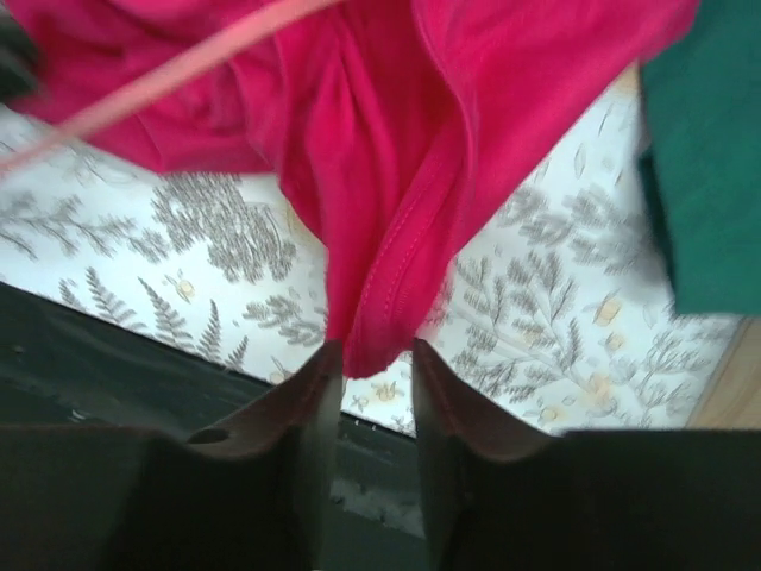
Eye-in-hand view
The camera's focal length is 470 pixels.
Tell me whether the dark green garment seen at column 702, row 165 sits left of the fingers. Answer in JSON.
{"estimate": false}
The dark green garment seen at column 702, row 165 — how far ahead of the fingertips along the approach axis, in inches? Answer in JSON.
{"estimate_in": 3.4}
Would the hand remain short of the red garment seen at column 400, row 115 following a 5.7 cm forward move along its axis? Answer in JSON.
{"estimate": true}
